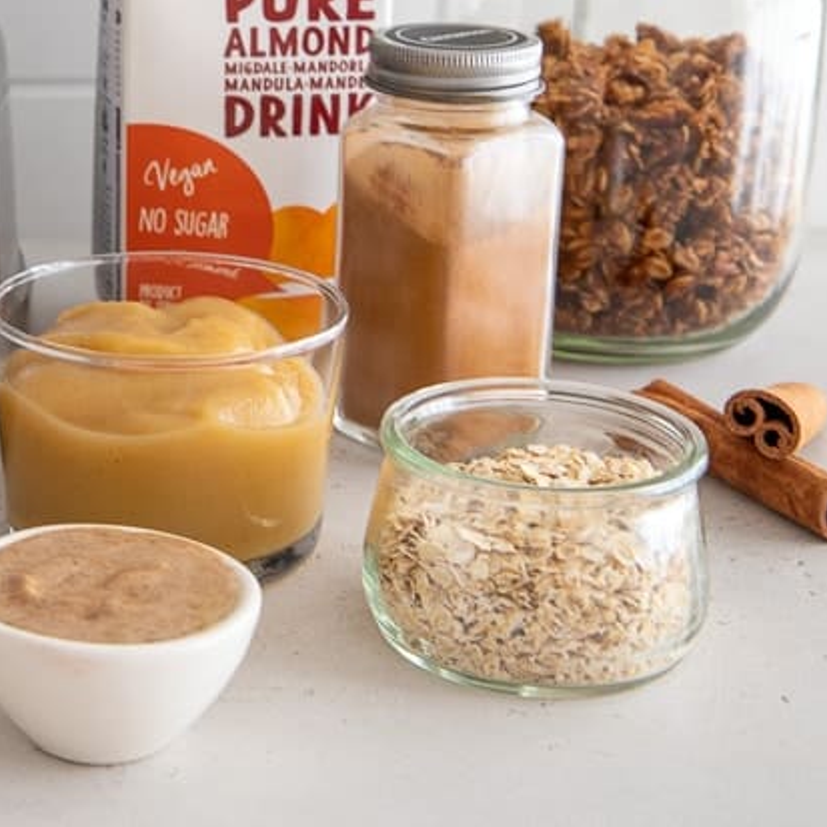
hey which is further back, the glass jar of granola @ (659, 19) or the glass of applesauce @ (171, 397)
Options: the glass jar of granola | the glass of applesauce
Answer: the glass jar of granola
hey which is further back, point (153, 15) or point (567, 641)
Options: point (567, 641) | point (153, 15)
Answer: point (153, 15)
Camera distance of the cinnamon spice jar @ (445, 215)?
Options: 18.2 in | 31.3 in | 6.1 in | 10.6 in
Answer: 31.3 in
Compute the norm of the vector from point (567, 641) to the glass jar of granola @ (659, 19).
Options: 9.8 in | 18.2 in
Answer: 9.8 in
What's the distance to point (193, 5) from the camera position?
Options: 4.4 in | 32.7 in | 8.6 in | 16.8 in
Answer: 32.7 in
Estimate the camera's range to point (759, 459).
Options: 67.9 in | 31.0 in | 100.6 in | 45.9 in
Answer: 31.0 in
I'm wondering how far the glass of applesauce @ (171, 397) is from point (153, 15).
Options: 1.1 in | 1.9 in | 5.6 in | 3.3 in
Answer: 5.6 in
